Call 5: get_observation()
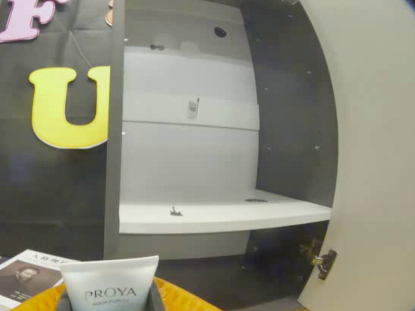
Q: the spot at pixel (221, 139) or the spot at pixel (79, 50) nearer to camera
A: the spot at pixel (221, 139)
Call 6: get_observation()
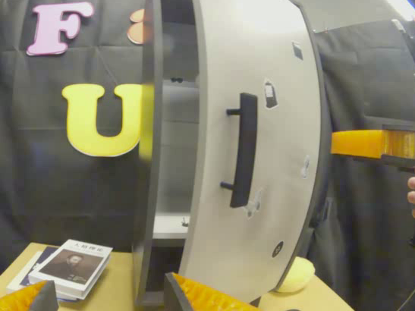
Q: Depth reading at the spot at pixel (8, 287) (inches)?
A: roughly 16.4in
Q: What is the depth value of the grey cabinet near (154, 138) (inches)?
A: roughly 16.8in
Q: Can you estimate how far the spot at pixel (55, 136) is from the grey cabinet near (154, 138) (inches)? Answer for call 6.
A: roughly 23.9in
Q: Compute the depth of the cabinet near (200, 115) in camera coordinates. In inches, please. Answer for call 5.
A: roughly 23.1in
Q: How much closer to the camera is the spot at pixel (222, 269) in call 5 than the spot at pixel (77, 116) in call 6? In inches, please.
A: 11.9in
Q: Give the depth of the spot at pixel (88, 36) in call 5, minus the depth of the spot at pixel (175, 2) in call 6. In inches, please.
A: 8.2in
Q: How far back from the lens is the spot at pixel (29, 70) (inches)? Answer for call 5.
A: roughly 24.4in
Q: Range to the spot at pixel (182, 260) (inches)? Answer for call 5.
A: roughly 21.9in
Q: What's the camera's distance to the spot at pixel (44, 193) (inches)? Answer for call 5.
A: roughly 24.0in
